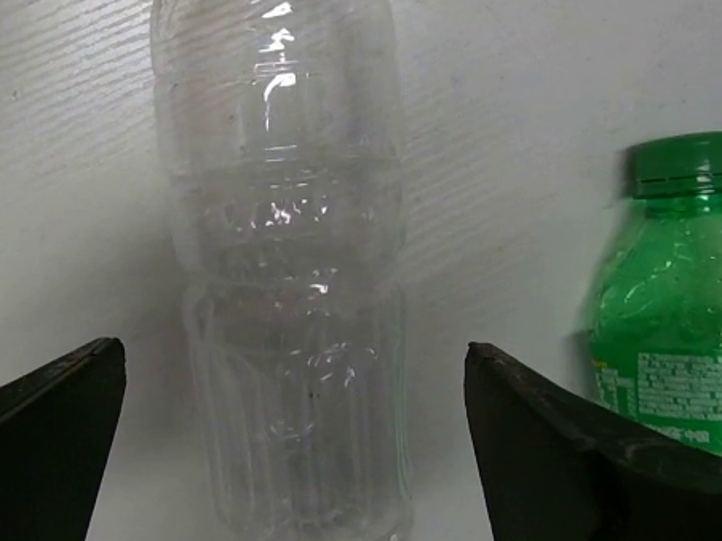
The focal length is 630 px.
the green bottle at x=705, y=329 camera range (centimetres): 19
measured distance the surface at x=203, y=209 to the surface at x=302, y=206 (centimetres): 3
real distance the green bottle at x=705, y=329 to the surface at x=721, y=55 (centimetres): 10
the surface at x=302, y=206 depth (from camera) (centimetres): 20
camera-to-surface at x=595, y=10 distance (centimetres): 21
the surface at x=45, y=390 depth (from camera) (centimetres): 10
